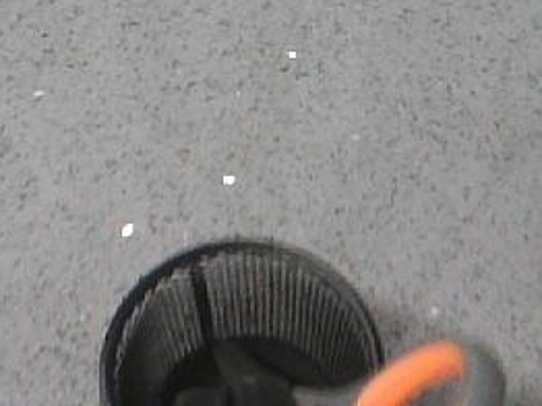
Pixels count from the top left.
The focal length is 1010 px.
| pixel 123,288 distance from viewpoint | 43.0 centimetres. |
| 3D dist pixel 443,255 to pixel 329,112 | 8.5 centimetres. |
| pixel 443,255 distance from viewpoint | 43.7 centimetres. |
| more distant: pixel 147,386 or pixel 321,241 | Pixel 321,241. |
